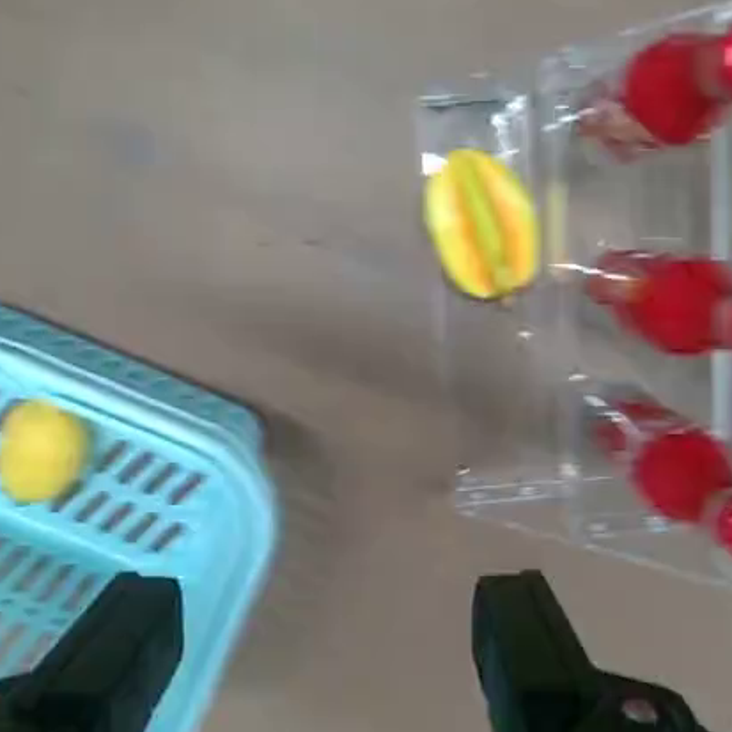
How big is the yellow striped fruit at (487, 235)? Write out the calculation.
Real size ≈ 10.4 cm
Edge pixels: (453, 151), (511, 293)
Size in the image = √((511 - 453)² + (293 - 151)²) = 153 px
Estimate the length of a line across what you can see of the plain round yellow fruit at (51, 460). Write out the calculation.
Real size ≈ 6.0 cm
Edge pixels: (1, 438), (81, 473)
Size in the image = √((81 - 1)² + (473 - 438)²) = 87 px
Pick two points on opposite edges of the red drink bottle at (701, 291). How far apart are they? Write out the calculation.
Real size ≈ 4.5 cm
Edge pixels: (696, 353), (704, 258)
Size in the image = √((704 - 696)² + (353 - 258)²) = 95 px
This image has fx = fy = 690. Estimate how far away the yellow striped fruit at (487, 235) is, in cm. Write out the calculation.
Distance from the camera = focal length × real size / size in the image = 690 × 10.4 / 153 = 46.9 cm
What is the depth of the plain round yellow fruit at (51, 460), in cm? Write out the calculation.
Distance from the camera = focal length × real size / size in the image = 690 × 6.0 / 87 = 47.6 cm
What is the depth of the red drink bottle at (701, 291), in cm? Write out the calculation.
Distance from the camera = focal length × real size / size in the image = 690 × 4.5 / 95 = 32.7 cm
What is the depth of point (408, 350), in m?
0.532
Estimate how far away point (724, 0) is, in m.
0.481
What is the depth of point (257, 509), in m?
0.368
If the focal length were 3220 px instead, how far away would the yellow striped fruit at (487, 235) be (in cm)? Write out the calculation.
Distance from the camera = focal length × real size / size in the image = 3220 × 10.4 / 153 = 218.9 cm
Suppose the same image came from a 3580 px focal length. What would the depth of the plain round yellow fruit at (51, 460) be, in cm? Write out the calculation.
Distance from the camera = focal length × real size / size in the image = 3580 × 6.0 / 87 = 246.9 cm
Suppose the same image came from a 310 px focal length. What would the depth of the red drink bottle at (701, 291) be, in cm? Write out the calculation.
Distance from the camera = focal length × real size / size in the image = 310 × 4.5 / 95 = 14.7 cm
